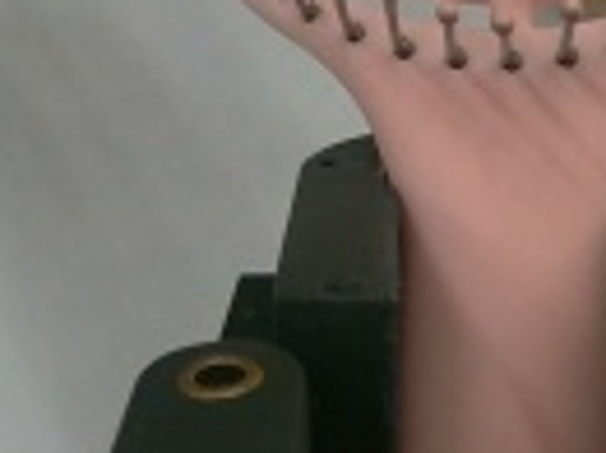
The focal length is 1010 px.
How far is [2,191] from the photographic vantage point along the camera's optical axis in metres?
0.22

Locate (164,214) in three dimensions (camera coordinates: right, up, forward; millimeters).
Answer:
(-28, 2, 213)

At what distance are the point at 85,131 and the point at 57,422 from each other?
72mm

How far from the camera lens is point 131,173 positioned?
8.69 inches

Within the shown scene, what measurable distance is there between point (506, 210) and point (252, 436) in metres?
0.04

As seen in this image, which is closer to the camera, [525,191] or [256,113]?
[525,191]

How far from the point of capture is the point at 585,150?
0.09m

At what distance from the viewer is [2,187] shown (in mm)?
218

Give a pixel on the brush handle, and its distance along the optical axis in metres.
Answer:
[515, 385], 0.091 metres

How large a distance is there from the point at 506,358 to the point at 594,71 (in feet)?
0.09

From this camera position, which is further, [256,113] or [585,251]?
[256,113]

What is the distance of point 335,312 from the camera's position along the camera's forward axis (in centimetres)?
7.8

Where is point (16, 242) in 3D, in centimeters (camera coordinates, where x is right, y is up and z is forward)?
(-5.6, -0.3, 20.9)

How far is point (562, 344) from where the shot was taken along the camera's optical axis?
9.1 centimetres

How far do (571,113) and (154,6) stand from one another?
17.7cm

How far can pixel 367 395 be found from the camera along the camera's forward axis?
0.255 feet

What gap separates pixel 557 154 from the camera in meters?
0.09

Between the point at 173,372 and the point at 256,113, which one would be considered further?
the point at 256,113
